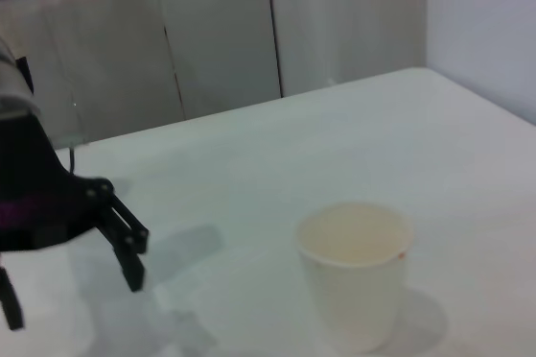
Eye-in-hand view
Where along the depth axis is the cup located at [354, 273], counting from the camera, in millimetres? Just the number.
355
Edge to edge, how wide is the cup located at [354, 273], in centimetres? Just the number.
6.5
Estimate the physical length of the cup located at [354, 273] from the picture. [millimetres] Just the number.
101
